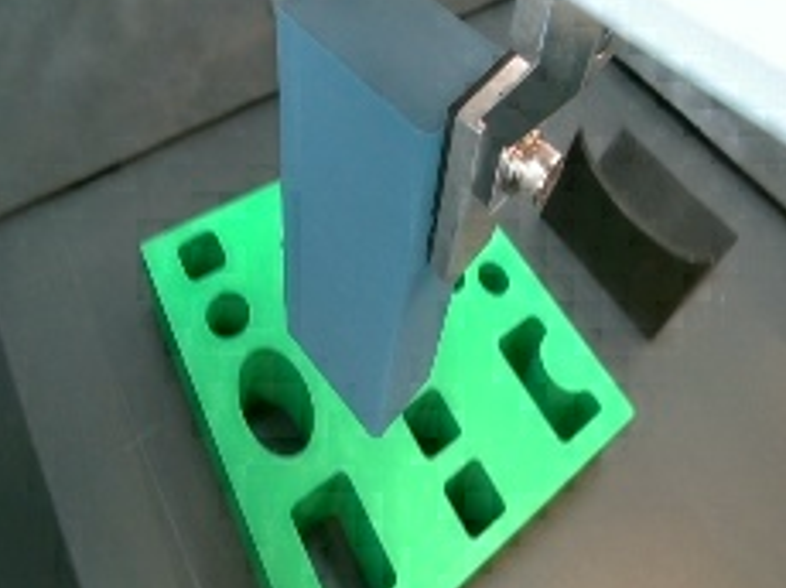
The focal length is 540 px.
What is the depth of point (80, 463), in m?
0.324
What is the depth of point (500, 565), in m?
0.326
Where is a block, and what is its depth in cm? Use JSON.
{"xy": [370, 70], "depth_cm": 12.2}
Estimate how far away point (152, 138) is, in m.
0.448
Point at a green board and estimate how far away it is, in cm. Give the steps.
Position in the image: (353, 538)
Edges: (223, 477), (580, 339)
Size in the image = sqrt((580 - 223)**2 + (477 - 339)**2) = 383 px
Real size ~ 23.4 cm
Distance from the camera = focal length * real size / size in the image = 540 * 23.4 / 383 = 33.0 cm
